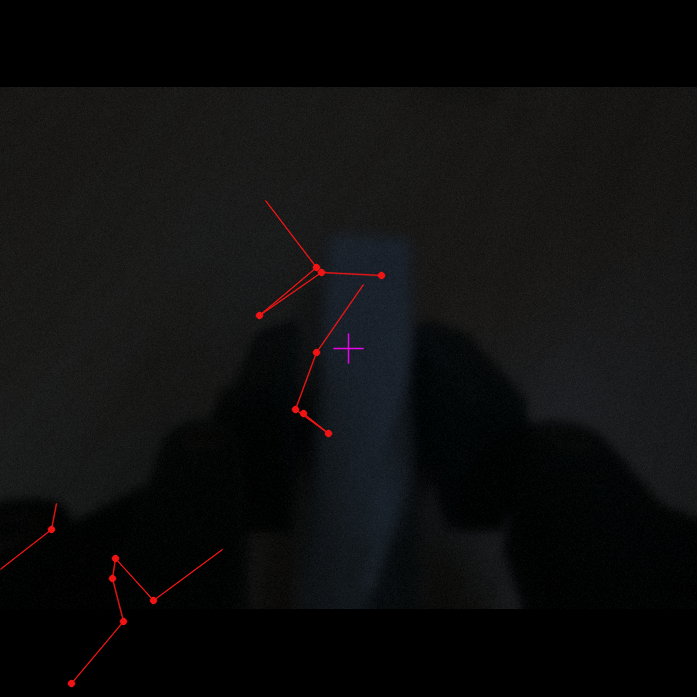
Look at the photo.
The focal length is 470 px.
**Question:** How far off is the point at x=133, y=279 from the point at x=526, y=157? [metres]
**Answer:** 0.117

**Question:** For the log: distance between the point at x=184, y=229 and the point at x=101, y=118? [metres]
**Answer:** 0.054

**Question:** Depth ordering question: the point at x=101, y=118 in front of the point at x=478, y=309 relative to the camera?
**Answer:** no

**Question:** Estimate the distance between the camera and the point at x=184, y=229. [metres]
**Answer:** 0.127

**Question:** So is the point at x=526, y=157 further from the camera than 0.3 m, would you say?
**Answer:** no

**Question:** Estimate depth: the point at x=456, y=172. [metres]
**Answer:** 0.139

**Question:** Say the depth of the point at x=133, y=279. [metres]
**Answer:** 0.120

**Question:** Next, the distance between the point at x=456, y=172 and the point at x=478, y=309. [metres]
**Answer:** 0.045

